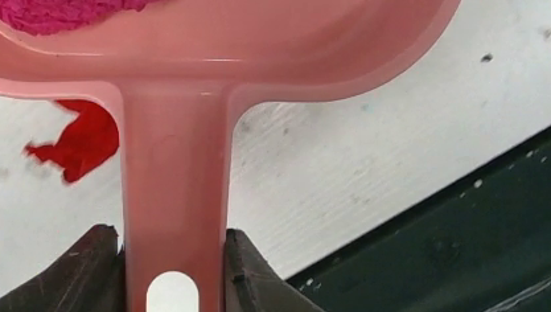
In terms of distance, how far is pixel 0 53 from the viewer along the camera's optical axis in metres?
0.130

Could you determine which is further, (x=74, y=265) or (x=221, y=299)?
(x=221, y=299)

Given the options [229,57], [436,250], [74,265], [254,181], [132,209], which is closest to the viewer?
[74,265]

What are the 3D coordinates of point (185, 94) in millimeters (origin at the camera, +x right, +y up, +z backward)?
(-20, 14, -126)

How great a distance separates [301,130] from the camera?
0.823 feet

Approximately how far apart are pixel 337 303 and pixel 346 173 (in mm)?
66

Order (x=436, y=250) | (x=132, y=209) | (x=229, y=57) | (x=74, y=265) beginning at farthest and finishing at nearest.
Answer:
1. (x=436, y=250)
2. (x=229, y=57)
3. (x=132, y=209)
4. (x=74, y=265)

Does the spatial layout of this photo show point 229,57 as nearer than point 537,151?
Yes

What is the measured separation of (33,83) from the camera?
12.1 cm

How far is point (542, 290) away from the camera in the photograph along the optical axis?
28.7 cm

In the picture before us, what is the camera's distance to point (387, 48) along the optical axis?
14.1 centimetres

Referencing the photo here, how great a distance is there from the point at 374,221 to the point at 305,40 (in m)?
0.131

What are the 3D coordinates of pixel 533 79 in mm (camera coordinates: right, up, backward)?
(106, 31, -256)

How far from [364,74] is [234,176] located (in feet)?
0.420

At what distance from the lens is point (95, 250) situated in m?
0.116

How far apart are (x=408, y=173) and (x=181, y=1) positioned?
0.490 feet

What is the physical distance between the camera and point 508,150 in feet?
0.882

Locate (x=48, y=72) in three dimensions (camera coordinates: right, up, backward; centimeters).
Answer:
(-5.4, 2.0, -13.0)

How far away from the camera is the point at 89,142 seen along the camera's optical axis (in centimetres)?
23.9

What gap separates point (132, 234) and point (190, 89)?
3.5 centimetres

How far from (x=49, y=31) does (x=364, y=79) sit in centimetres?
7.8

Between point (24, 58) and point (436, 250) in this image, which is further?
point (436, 250)

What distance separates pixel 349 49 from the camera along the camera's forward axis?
154mm
